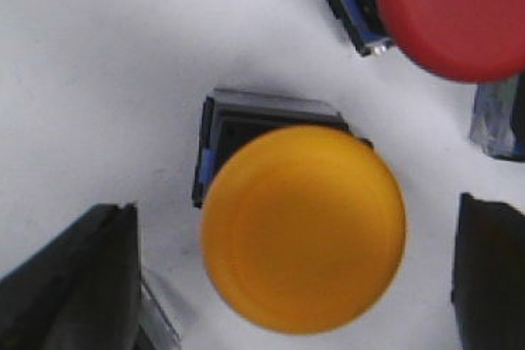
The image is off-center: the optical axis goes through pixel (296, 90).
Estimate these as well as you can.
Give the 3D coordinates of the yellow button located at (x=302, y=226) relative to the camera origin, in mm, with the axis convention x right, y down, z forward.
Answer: (1, 25, 125)
